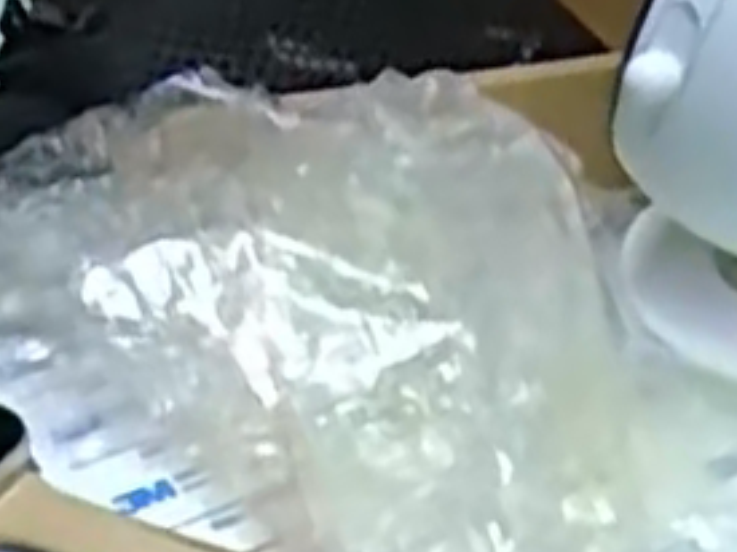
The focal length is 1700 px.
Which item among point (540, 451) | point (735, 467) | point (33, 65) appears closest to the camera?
point (540, 451)

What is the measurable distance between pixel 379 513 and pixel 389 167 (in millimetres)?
86

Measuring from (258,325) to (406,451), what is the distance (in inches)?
1.74

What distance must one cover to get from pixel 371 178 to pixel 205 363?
5.6cm

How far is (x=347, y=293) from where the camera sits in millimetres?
349

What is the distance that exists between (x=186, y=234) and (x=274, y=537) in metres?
0.068

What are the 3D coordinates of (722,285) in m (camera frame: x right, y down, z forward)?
(0.083, 0.002, 0.399)

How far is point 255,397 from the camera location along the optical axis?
336mm

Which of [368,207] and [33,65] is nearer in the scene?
[368,207]

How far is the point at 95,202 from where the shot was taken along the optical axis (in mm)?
365

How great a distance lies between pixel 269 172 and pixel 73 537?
9.1cm

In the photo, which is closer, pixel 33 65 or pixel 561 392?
pixel 561 392

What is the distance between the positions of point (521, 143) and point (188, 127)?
7.4 centimetres

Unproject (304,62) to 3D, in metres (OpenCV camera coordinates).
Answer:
(-0.015, -0.050, 0.400)

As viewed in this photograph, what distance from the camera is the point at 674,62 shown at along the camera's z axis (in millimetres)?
324

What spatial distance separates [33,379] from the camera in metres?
0.372

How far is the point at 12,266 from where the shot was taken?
362mm

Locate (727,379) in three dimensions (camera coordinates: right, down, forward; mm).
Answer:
(77, 22, 364)

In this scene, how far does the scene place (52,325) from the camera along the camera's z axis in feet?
1.219

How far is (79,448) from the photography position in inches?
14.06

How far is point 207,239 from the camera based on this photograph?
353mm

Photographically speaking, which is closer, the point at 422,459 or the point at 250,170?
the point at 422,459

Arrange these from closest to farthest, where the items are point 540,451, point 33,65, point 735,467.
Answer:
point 540,451
point 735,467
point 33,65
